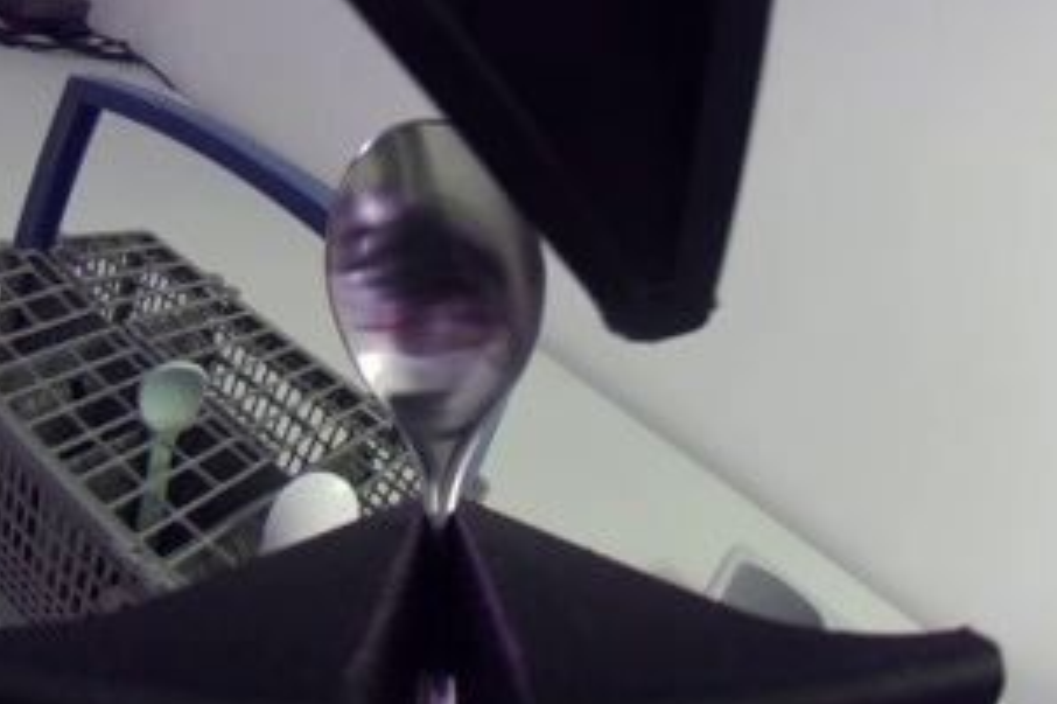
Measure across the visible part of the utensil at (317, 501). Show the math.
Actual size ≈ 2.8 cm
Edges: (268, 521), (353, 487)
Size in the image = √((353 − 268)² + (521 − 487)²) = 92 px
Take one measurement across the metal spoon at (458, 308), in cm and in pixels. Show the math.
Actual size ≈ 2.6 cm
Edges: (355, 356), (539, 271)
Size in the image = √((539 − 355)² + (356 − 271)²) = 203 px
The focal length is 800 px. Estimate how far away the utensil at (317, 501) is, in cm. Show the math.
Depth = focal length × actual size / size in the image = 800 × 2.8 / 92 = 24.3 cm
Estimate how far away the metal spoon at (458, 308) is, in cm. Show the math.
Depth = focal length × actual size / size in the image = 800 × 2.6 / 203 = 10.2 cm
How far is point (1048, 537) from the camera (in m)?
0.555
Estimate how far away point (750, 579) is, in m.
0.482
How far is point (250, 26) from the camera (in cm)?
90.9
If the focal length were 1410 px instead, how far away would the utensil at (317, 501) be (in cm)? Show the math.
Depth = focal length × actual size / size in the image = 1410 × 2.8 / 92 = 42.9 cm
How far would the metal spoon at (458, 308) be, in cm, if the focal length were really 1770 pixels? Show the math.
Depth = focal length × actual size / size in the image = 1770 × 2.6 / 203 = 22.7 cm
